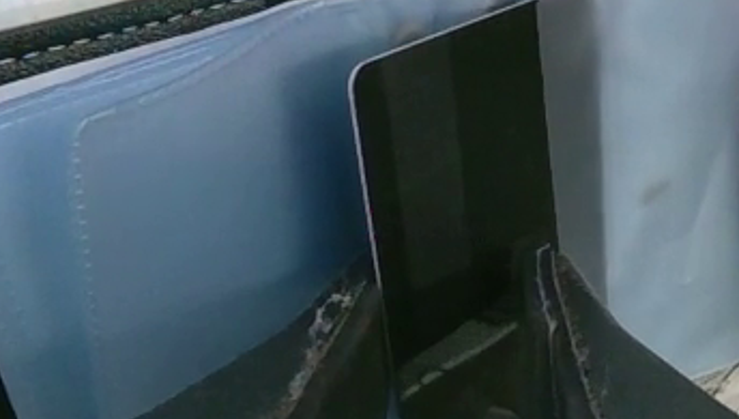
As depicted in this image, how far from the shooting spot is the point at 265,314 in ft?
0.46

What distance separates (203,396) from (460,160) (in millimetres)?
63

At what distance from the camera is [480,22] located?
137 mm

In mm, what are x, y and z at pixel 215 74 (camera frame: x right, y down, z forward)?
(-20, -18, 128)

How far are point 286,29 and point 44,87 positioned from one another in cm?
3.2

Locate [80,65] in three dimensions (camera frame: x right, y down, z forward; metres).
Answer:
(-0.035, -0.018, 0.121)

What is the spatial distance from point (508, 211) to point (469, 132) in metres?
0.02

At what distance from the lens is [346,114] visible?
138 mm

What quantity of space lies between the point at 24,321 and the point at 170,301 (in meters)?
0.02

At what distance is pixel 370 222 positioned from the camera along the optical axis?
0.14 m

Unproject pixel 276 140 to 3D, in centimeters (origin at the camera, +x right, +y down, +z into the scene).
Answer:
(-1.3, -1.0, 13.4)

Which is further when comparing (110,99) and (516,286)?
(516,286)

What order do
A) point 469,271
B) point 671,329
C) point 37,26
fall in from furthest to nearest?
point 671,329, point 469,271, point 37,26

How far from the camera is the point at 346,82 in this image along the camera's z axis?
0.450 ft

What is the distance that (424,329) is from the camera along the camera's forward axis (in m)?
0.15

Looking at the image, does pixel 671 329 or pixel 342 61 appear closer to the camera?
pixel 342 61

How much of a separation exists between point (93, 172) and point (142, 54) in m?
0.02

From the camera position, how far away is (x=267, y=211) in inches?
5.37

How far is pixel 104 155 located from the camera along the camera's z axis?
4.87 inches

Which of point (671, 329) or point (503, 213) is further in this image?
point (671, 329)

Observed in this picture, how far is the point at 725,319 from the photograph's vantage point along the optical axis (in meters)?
0.19

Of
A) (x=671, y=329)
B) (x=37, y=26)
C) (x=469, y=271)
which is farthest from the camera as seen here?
(x=671, y=329)

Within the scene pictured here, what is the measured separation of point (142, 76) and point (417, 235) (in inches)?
1.79
